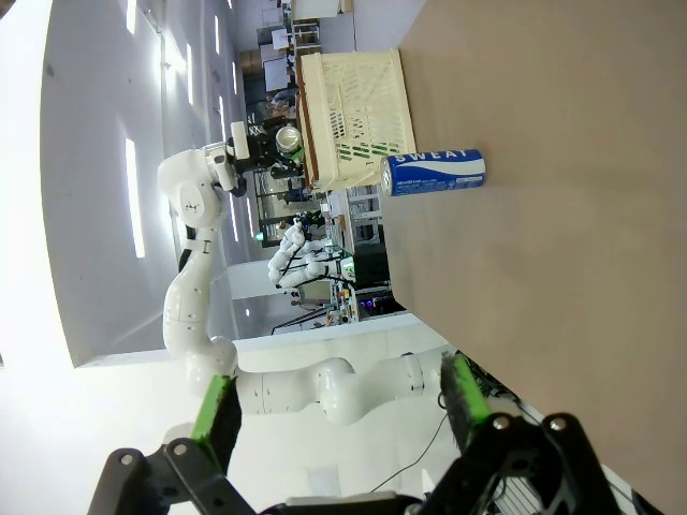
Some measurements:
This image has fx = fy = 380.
> will need to grip the blue can at column 435, row 173, how wide is it
(in cm) Return JSON.
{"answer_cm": 4.9}
